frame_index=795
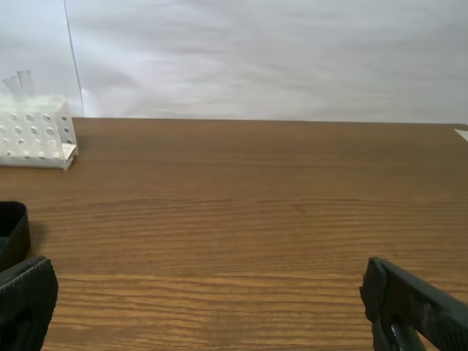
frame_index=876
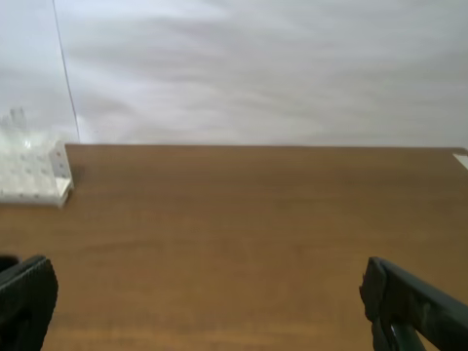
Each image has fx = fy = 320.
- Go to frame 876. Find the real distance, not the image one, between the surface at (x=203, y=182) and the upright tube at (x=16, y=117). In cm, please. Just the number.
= 28.3
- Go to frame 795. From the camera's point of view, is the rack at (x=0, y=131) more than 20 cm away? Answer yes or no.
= Yes.
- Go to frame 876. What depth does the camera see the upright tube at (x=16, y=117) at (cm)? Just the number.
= 40.7
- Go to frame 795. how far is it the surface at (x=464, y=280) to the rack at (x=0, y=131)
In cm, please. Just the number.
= 57.9
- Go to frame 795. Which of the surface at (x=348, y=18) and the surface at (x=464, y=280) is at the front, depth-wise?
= surface at (x=464, y=280)
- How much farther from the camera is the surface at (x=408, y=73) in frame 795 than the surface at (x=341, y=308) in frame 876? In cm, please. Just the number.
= 28.9
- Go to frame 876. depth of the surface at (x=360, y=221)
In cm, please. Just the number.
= 47.2
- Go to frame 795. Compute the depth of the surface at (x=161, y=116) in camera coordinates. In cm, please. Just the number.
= 62.0
